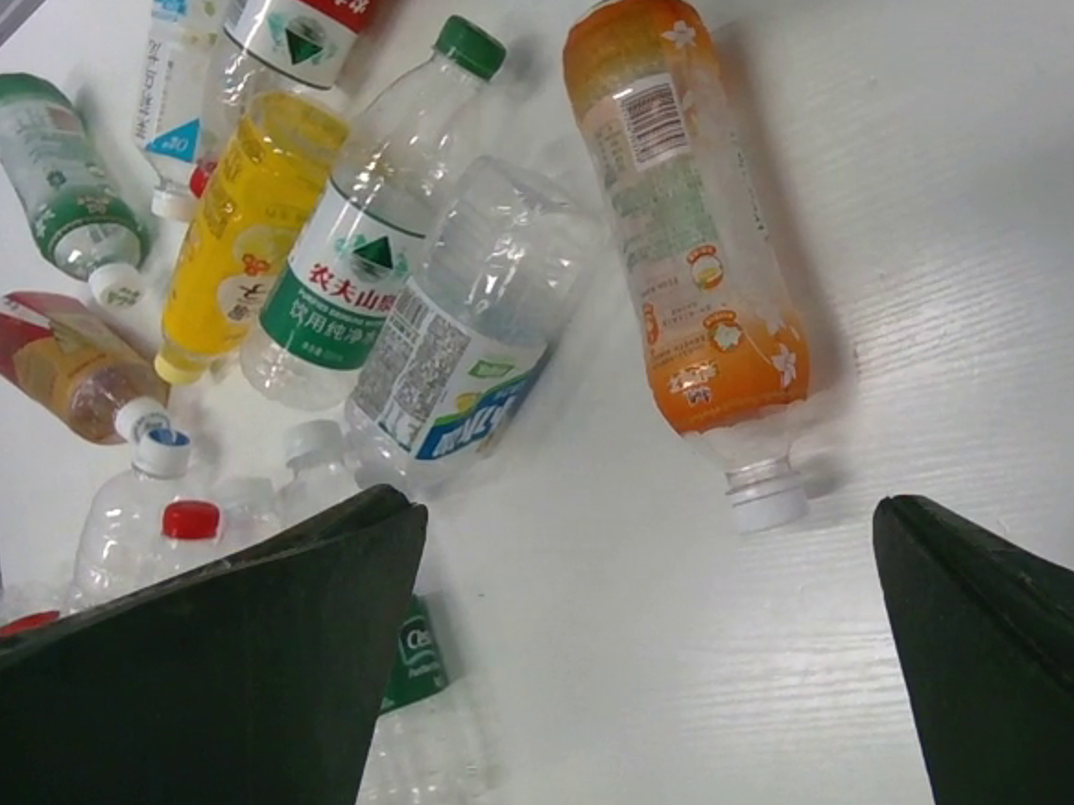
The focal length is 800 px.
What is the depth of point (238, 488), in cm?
54.1
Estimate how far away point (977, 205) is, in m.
0.308
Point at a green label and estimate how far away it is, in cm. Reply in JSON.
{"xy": [334, 294], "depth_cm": 40.9}
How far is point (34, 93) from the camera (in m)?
0.597
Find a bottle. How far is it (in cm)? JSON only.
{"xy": [726, 353], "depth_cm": 29.3}
